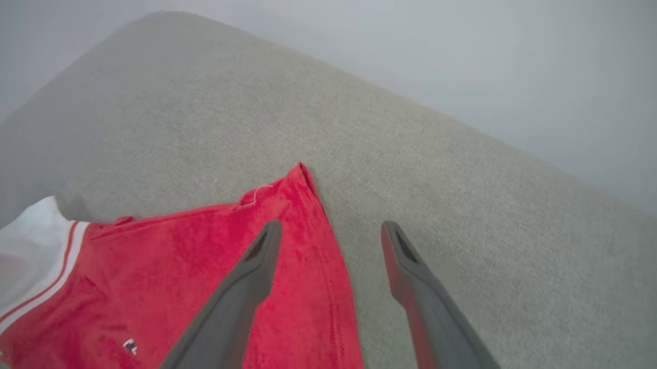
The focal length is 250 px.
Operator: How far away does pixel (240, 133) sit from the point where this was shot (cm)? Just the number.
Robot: 27.2
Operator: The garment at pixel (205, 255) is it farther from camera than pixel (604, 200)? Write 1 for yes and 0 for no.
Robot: 0
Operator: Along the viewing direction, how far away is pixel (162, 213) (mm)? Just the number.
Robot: 235
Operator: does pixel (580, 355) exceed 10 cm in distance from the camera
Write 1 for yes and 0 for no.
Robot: 1
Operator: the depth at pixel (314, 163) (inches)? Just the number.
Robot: 9.8
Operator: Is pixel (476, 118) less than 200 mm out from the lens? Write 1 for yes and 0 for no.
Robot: 0
